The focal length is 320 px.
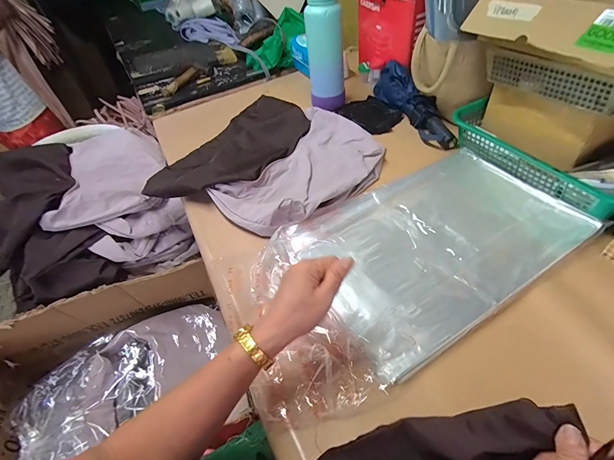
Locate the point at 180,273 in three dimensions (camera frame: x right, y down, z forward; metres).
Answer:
(-0.298, 0.102, 0.760)

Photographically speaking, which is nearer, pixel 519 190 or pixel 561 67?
pixel 561 67

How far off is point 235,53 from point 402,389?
54.56 inches

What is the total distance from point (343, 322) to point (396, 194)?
0.273 m

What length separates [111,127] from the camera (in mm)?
1005

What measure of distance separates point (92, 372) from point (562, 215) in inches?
39.25

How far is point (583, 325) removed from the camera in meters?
0.441

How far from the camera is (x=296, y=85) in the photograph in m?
1.092

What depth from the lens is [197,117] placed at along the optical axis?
1120 mm

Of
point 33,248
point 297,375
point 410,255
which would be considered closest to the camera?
point 297,375

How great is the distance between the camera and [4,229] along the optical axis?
0.799 meters

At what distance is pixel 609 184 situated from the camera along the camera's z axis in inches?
18.46

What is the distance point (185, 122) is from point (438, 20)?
82.0 cm

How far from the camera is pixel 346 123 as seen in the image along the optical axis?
2.558 ft

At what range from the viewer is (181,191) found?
0.671m

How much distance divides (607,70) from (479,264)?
0.285m

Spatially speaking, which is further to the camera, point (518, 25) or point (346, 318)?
point (518, 25)

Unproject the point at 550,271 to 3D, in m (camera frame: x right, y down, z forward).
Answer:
(0.357, 0.061, 0.471)

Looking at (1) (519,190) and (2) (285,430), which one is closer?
(2) (285,430)

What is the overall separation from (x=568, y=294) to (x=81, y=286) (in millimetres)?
931

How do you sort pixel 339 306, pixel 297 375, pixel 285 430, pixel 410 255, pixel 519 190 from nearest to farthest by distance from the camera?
1. pixel 285 430
2. pixel 297 375
3. pixel 339 306
4. pixel 410 255
5. pixel 519 190

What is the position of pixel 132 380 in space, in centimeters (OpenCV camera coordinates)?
(-39.6, 34.2, 73.1)

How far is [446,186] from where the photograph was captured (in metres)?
0.601
